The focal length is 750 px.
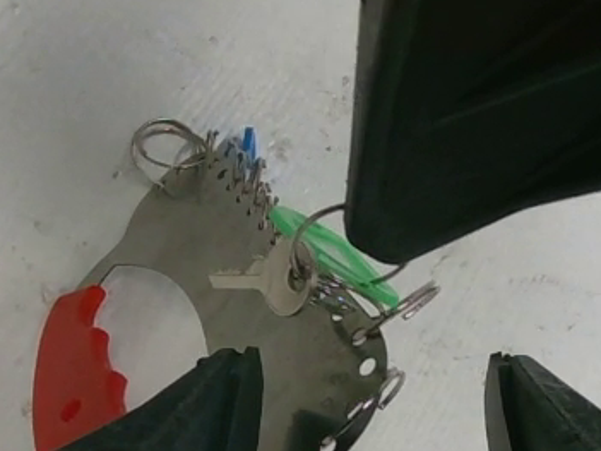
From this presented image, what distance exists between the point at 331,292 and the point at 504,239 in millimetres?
195

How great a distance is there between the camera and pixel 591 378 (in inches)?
13.12

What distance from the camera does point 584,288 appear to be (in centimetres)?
33.5

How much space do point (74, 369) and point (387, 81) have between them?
0.168 metres

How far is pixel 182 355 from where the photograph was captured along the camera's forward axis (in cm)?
26.3

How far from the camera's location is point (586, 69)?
0.284 ft

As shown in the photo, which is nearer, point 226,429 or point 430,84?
point 430,84

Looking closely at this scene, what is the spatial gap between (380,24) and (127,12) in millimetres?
197

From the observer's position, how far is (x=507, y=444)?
12.3 cm

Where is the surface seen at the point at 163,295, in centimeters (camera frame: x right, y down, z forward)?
(-4.6, 2.5, 26.2)

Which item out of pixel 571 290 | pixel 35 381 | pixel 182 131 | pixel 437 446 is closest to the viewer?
pixel 35 381

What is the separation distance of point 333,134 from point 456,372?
11.1 cm

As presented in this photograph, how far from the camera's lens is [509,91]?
0.305 ft

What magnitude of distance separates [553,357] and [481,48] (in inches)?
10.47

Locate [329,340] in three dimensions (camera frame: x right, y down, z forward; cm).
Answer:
(0.6, 2.2, 14.4)

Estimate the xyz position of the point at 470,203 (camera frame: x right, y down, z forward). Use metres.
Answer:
(0.026, -0.003, 0.112)

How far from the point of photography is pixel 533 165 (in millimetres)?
106

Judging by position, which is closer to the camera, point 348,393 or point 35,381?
point 348,393

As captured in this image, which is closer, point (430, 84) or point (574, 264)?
point (430, 84)

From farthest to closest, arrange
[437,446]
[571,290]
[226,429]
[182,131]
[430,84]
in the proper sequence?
[571,290] → [437,446] → [182,131] → [226,429] → [430,84]

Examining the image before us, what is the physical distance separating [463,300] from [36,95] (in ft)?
0.585

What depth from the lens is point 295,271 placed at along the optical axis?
0.151 m

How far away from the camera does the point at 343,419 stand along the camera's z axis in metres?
0.138
